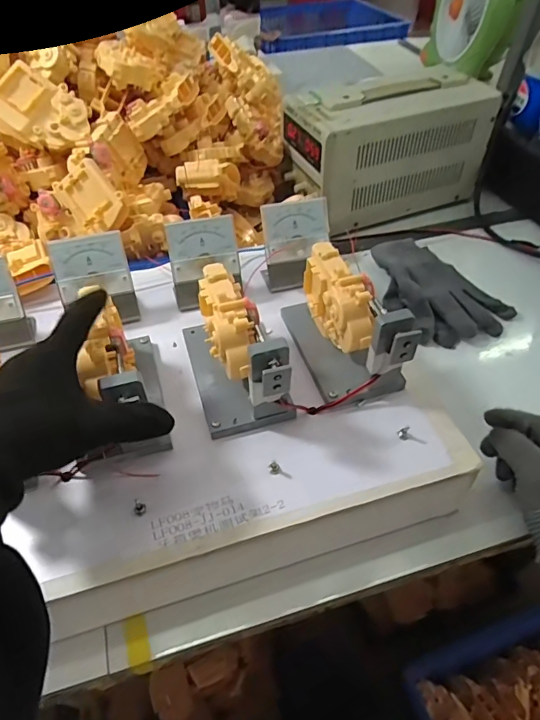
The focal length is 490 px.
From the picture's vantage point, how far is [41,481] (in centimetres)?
35.6

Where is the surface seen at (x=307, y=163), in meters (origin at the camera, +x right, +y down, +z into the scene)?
(0.049, -0.258, 0.645)

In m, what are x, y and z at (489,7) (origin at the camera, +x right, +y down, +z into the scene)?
(0.421, -0.677, 0.944)

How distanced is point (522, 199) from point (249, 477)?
604mm

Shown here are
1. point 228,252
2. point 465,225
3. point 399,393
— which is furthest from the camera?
point 465,225

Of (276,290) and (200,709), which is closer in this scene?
(276,290)

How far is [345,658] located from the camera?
69.0 centimetres

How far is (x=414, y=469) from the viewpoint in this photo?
0.357 m

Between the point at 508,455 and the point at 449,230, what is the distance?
41.6 cm

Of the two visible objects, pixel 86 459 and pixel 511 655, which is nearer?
pixel 86 459

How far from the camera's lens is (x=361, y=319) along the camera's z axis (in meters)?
0.372

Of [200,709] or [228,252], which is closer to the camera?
[228,252]

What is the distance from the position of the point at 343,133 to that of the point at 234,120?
16.6cm

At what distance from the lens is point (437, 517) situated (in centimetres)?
40.7

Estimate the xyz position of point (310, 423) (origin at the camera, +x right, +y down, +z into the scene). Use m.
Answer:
(0.032, 0.050, 0.386)

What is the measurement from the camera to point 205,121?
0.590 metres

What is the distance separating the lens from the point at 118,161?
1.820 ft

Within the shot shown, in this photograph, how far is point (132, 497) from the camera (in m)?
0.346

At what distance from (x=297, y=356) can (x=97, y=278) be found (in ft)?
0.635

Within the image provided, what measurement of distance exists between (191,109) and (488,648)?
989mm

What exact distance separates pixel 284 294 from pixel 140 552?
28.3 centimetres

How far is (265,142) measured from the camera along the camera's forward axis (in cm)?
65.6

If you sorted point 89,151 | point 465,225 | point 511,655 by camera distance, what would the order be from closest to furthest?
point 89,151, point 465,225, point 511,655
